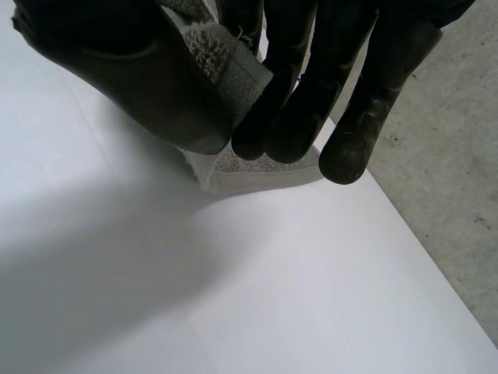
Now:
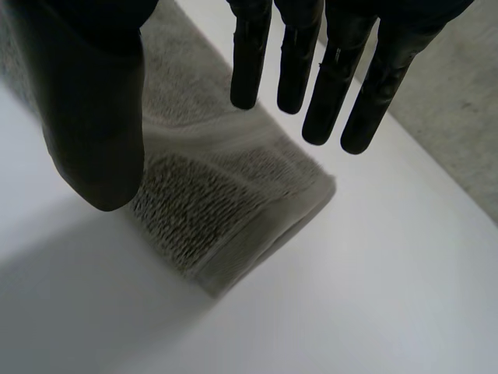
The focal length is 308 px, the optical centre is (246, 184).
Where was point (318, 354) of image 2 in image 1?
out of view
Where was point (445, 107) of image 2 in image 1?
[456, 216]
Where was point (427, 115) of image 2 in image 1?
[436, 221]
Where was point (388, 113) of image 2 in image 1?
[396, 210]
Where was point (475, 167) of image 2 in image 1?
[483, 287]
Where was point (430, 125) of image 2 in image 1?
[439, 232]
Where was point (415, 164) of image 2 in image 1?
[421, 277]
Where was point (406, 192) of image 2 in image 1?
[411, 321]
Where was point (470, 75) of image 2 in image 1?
[486, 190]
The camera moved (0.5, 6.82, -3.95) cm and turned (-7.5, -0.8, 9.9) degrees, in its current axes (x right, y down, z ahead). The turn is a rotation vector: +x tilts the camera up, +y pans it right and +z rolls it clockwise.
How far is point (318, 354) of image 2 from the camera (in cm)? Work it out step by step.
Same point in image 1: out of view, so can't triangulate
Estimated depth ≈ 20.5 cm
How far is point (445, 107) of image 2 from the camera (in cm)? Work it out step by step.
Same point in image 1: (456, 216)
Lens distortion: small
With the camera's turn undone = (456, 216) rotated by (7.5, 0.8, -9.9) degrees = (462, 139)
Disparity in y = 139 − 107 = 32 px
Pixels from centre = 139 − 184 = -45 px
Depth = (focal length × move down − pixels from centre × move ahead) / disparity = (308 × 6.82 − (-45) × (-3.95)) / 32 = (2100.56 − 177.75) / 32 = 1922.81 / 32 = 60.1 cm
